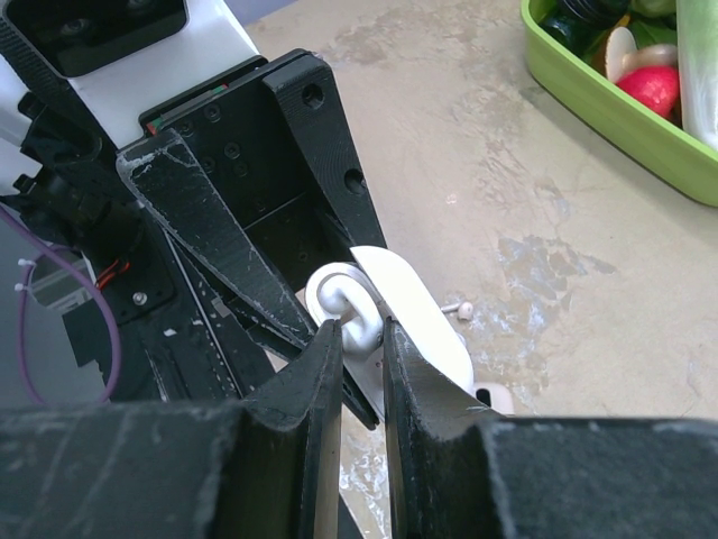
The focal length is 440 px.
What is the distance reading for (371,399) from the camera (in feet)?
0.500

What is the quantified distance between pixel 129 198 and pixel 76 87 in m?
0.151

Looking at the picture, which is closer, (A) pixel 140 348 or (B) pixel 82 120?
(B) pixel 82 120

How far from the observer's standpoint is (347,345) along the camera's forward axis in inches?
5.92

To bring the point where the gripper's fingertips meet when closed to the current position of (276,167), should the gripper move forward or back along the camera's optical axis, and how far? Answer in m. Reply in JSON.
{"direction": "forward", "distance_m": 0.019}

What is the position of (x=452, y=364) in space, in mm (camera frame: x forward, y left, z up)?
(136, -26, -27)

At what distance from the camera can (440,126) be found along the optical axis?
52.9cm

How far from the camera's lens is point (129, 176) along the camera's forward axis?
130mm

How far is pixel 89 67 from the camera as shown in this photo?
0.130 m

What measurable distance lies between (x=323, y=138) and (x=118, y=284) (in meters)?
0.402

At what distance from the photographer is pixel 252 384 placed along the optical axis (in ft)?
1.377

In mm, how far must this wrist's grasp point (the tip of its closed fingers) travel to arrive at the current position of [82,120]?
190

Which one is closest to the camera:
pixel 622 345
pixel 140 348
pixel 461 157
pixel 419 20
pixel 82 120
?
pixel 82 120

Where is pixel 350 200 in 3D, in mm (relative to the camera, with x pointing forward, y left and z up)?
(160, 6, 28)

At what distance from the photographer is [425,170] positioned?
50.4 centimetres

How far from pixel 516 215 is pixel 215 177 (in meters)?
0.380

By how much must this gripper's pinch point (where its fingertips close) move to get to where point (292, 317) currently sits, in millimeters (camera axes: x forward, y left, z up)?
(4, 25, 4)

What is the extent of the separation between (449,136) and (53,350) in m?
0.489

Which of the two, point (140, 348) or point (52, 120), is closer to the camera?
point (52, 120)

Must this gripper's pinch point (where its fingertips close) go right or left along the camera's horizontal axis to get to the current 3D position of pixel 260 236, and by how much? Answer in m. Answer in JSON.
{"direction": "left", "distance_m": 0.042}

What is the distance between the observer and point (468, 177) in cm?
49.5

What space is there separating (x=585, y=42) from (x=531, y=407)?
411mm

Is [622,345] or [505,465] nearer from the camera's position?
[505,465]

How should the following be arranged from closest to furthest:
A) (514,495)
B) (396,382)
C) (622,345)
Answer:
(514,495)
(396,382)
(622,345)

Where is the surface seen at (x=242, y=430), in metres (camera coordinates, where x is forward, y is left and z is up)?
(0.039, 0.011, -0.014)

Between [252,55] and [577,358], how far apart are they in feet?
1.230

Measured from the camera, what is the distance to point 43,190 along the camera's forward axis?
350 mm
